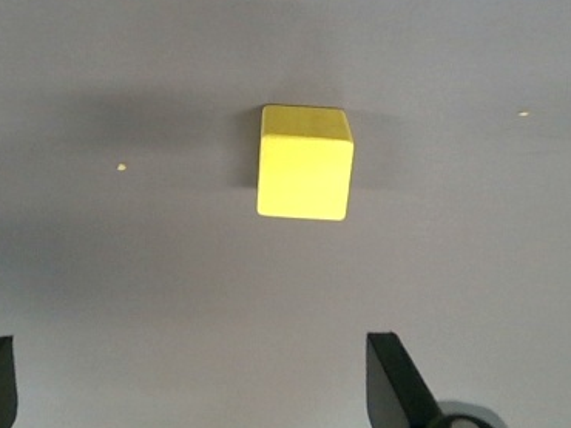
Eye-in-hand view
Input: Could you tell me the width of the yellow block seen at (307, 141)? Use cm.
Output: 4.9 centimeters.
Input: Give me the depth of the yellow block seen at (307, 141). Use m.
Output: 0.319 meters.
